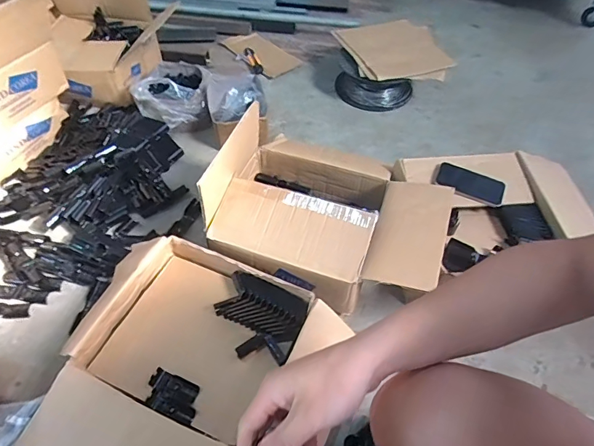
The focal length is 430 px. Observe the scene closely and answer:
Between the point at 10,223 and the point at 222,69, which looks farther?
the point at 222,69

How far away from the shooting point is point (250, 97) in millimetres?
1093

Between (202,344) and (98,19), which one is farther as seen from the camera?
(98,19)

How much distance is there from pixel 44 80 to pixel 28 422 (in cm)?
82.0

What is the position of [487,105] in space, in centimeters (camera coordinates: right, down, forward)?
(60.5, -37.4, 136.4)

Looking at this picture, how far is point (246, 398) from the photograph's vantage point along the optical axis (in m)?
0.715

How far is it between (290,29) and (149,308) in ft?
3.869

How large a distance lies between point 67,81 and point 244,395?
0.975 meters

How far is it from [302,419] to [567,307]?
0.265 meters

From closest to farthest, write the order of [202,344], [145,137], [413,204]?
[202,344] → [413,204] → [145,137]

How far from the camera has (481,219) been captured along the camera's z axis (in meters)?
0.925

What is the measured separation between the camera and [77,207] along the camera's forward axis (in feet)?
3.188

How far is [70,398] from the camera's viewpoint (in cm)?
63.9

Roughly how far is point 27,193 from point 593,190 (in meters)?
1.415

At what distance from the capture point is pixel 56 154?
3.582 feet

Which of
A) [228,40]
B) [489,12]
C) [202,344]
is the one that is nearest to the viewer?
[202,344]

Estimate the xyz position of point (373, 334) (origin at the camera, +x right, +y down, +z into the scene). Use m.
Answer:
(0.067, 0.097, 0.375)

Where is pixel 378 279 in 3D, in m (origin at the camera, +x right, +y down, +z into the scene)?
(0.144, 0.101, 0.761)

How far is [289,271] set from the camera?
818 millimetres

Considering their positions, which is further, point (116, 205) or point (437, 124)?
point (437, 124)

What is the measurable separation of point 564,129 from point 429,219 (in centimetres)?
73.5

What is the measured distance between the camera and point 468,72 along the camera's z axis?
1.441 metres

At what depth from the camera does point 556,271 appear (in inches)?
15.60
